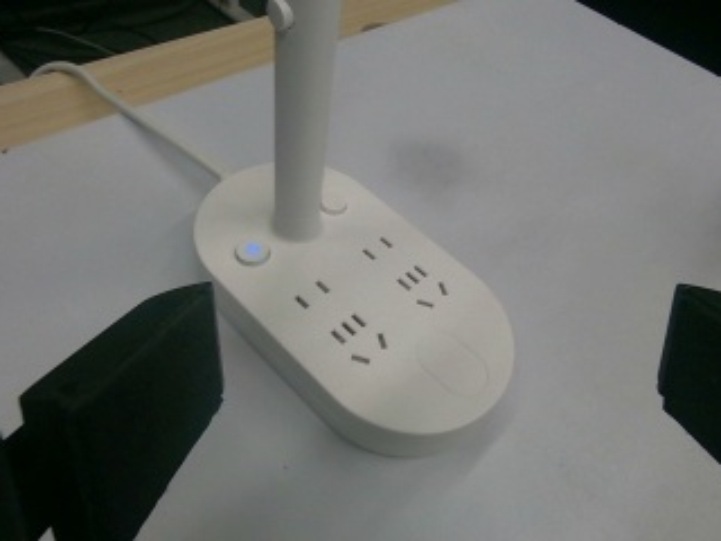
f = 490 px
Input: i need the depth for the spot at pixel (255, 260)
In centimetres, please. Reply in plain English.
Output: In camera coordinates, the spot at pixel (255, 260) has a depth of 23.1cm.
Input: How far does the spot at pixel (575, 158) lie from the point of view of this shot? In centimetres, please. Reply in plain English.
Output: Judging by eye, the spot at pixel (575, 158) is 37.4cm from the camera.
Input: How long would a straight line from the spot at pixel (523, 431) to the spot at pixel (217, 188) be? In centimetres, please. Reply in plain English.
Output: distance from the spot at pixel (523, 431) to the spot at pixel (217, 188) is roughly 19.7cm
Input: whether the spot at pixel (174, 397) is farther from the viewer than the blue-lit button at (253, 251)
Output: Nope.
Input: Looking at this photo, what's the depth of the spot at pixel (217, 188)? In centimetres, please. Reply in plain English.
Output: The estimated depth of the spot at pixel (217, 188) from the camera is 26.0cm.
Input: Need depth of the spot at pixel (523, 431) from the camera. In centimetres, please. Reply in plain English.
Output: The camera sees the spot at pixel (523, 431) at a depth of 23.0cm.
